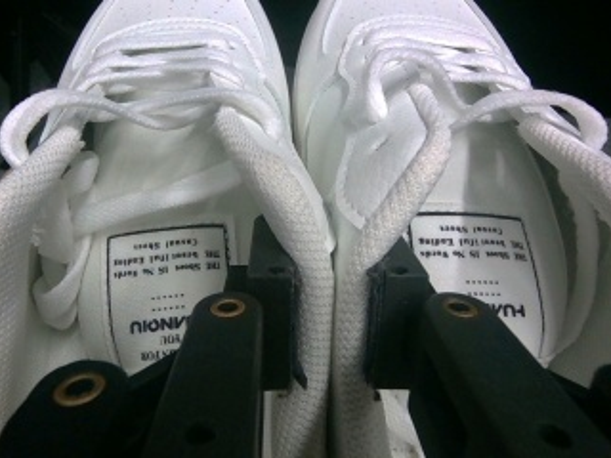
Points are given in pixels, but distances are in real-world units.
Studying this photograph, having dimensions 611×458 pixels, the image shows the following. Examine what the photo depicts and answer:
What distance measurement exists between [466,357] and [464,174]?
106 mm

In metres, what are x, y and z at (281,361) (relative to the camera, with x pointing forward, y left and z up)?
(0.083, 0.005, -0.027)

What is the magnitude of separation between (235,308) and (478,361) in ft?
0.134

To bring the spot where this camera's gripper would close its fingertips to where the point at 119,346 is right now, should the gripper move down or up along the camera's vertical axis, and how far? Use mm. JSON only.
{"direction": "down", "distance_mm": 27}

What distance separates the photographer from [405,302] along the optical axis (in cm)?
8.2

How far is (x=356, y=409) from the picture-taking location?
0.086 meters

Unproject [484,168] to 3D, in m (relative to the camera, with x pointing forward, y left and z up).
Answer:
(0.156, -0.065, 0.022)

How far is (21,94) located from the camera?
120.4cm

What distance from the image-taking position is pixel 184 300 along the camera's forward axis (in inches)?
5.04

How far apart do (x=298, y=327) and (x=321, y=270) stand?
13mm

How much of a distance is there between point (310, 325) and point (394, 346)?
0.017 metres

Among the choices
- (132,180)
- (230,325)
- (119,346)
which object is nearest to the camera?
(230,325)

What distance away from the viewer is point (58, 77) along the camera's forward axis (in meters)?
1.320

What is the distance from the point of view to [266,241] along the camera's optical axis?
95 millimetres

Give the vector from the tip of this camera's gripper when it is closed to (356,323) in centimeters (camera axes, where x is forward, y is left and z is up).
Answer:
(-2.7, -0.8, -1.2)

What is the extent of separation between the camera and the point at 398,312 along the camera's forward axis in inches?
3.25

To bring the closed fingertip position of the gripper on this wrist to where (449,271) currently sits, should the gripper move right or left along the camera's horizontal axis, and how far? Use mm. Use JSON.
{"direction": "right", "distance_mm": 45}

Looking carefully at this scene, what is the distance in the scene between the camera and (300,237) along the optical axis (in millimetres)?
90

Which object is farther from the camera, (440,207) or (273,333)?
(440,207)

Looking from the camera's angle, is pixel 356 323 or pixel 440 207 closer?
pixel 356 323

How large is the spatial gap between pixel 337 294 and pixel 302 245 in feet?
0.042

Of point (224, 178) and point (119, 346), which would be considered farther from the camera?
point (224, 178)

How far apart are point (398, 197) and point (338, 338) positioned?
0.033 meters

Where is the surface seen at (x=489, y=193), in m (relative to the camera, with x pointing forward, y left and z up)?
(0.153, -0.066, 0.013)

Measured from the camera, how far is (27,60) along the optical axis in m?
1.198

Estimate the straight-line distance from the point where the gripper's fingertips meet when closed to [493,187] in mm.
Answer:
80

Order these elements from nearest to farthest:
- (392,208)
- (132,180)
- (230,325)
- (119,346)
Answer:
(230,325), (392,208), (119,346), (132,180)
